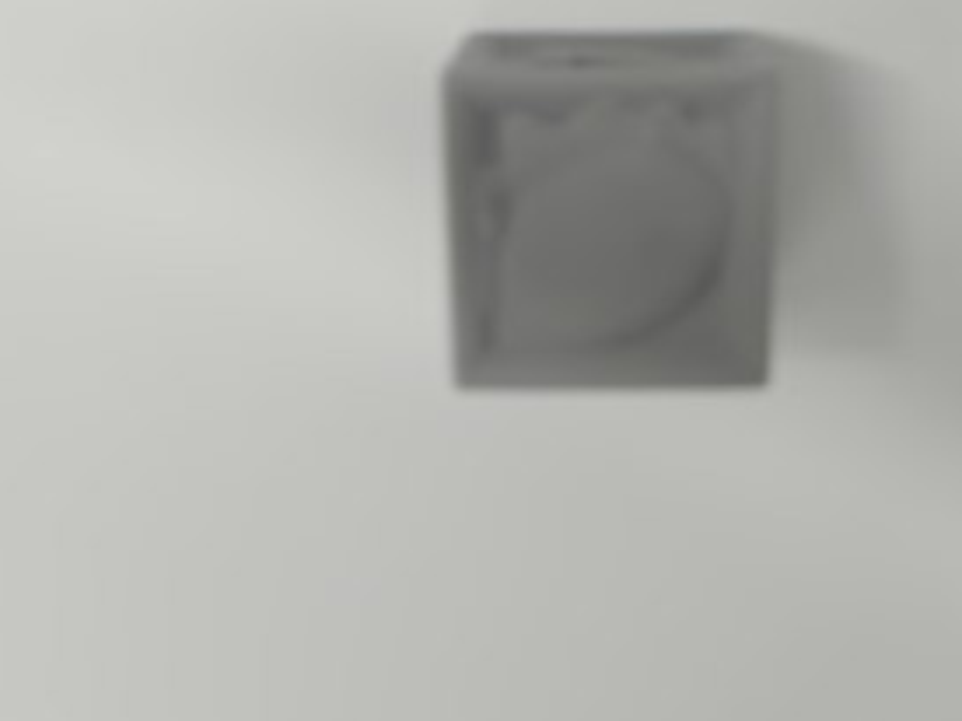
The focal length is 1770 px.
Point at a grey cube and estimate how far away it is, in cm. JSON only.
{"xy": [610, 152], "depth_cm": 28.8}
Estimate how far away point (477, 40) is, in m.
0.333
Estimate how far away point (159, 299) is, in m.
0.350
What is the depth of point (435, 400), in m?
0.355
